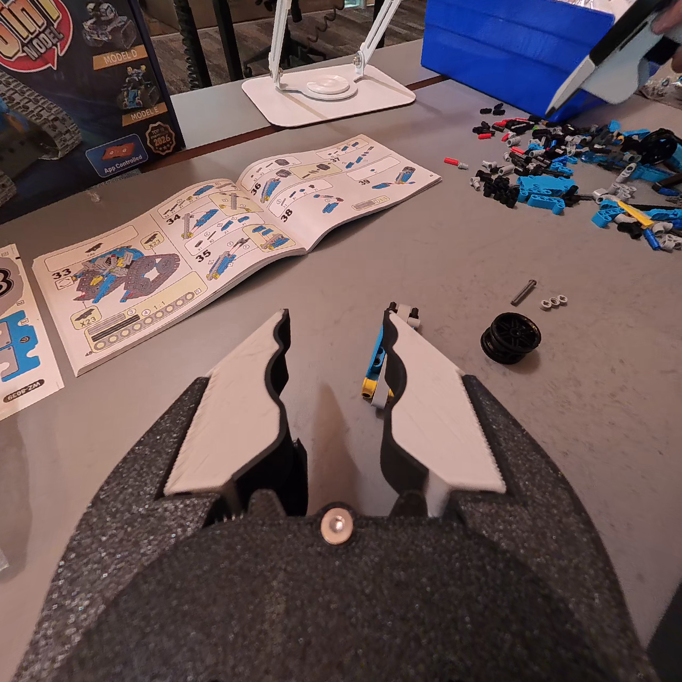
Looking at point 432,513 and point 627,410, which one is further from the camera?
point 627,410

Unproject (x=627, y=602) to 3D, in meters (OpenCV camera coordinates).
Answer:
(0.134, 0.122, 0.133)

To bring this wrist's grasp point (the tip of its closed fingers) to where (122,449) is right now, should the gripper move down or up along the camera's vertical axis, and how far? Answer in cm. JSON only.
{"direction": "down", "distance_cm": 7.7}

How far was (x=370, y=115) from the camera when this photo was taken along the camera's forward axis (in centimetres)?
39.3

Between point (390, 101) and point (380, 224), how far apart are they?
274 mm

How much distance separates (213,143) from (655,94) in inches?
25.75

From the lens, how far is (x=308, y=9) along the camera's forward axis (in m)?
2.86

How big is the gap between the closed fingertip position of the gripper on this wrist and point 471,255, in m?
0.17

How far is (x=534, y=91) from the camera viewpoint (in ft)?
1.27

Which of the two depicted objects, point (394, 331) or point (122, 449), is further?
point (122, 449)

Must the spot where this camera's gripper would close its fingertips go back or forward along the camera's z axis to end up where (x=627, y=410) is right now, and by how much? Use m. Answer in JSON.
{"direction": "forward", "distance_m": 0.029}

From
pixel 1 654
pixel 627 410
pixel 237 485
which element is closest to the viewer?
pixel 237 485

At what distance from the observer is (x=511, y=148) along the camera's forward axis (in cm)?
34.9

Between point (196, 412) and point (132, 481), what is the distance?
0.068 ft

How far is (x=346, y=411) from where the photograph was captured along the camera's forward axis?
0.586 feet

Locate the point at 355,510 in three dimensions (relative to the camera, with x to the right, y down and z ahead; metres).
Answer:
(0.008, 0.089, 0.149)

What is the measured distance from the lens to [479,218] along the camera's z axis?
0.28 meters

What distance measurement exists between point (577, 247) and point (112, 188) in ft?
1.49

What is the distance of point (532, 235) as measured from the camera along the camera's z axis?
0.27 meters

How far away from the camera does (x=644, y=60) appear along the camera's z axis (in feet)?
0.95

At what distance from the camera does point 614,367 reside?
0.20 meters

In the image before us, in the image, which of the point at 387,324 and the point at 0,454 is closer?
the point at 387,324

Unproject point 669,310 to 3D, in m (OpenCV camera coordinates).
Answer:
(0.258, -0.024, 0.225)

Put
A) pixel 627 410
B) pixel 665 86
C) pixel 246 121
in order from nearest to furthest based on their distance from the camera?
pixel 627 410, pixel 246 121, pixel 665 86

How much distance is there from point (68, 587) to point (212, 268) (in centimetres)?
20.8

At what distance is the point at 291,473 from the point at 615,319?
0.859 ft

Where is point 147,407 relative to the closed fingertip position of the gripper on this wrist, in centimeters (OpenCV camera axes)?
(-11.9, 5.5, 2.4)
